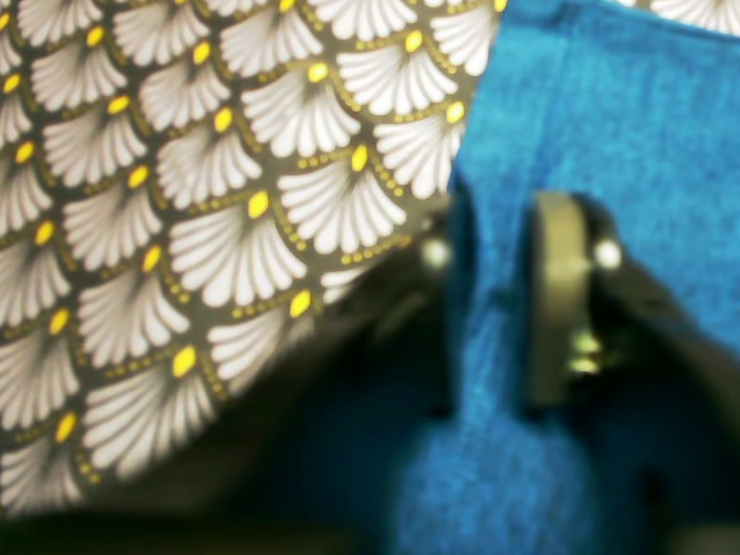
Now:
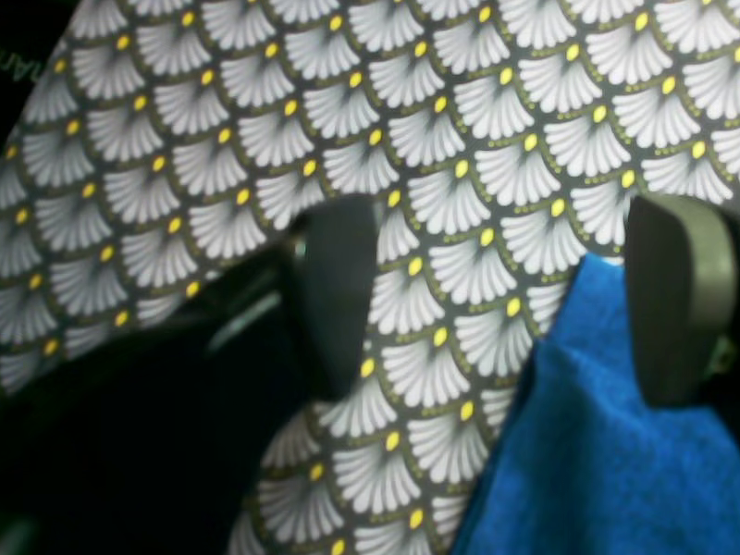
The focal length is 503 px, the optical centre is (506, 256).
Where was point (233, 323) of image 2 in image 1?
on the gripper
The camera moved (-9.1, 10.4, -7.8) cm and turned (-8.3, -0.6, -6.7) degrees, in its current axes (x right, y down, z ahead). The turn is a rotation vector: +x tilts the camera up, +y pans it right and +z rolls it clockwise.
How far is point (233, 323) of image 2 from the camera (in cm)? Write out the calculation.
Same point in image 1: it moves with the camera, so can't triangulate
Depth by eye ≈ 7.1 cm
